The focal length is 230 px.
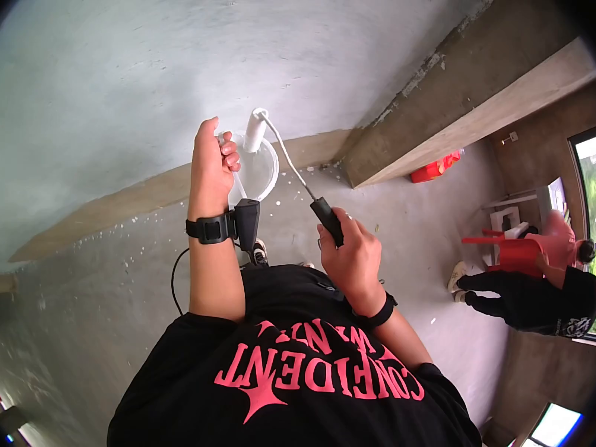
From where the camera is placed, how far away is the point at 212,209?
0.284 metres

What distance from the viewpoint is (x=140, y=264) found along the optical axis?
4.346 feet

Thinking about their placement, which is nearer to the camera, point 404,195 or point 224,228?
point 224,228

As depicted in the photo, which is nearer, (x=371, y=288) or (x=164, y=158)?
(x=371, y=288)

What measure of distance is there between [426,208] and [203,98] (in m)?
1.687

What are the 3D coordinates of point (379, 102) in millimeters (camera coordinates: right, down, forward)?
(340, -495, 804)

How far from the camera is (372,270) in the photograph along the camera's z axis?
309 mm

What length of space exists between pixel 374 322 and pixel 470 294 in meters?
1.767

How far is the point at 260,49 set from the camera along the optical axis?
0.400m

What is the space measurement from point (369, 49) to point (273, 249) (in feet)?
4.120

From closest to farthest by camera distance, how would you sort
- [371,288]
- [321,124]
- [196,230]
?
[196,230] → [371,288] → [321,124]

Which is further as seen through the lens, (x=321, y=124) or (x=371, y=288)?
(x=321, y=124)

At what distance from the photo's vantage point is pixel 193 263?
0.953ft

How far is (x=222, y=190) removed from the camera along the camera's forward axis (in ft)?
0.985

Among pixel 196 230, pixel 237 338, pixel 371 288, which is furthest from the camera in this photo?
pixel 371 288

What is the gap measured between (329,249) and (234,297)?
0.517 ft

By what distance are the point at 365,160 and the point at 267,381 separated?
3.902 ft

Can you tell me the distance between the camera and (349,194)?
1.487 m

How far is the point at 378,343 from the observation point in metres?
0.286

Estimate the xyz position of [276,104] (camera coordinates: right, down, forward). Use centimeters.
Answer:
(-6.6, -38.3, 66.3)

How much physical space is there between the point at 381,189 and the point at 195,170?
145.6 centimetres

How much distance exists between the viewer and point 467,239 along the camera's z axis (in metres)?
1.459

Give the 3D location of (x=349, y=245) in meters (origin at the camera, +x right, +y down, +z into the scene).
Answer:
(0.067, 0.029, 0.295)
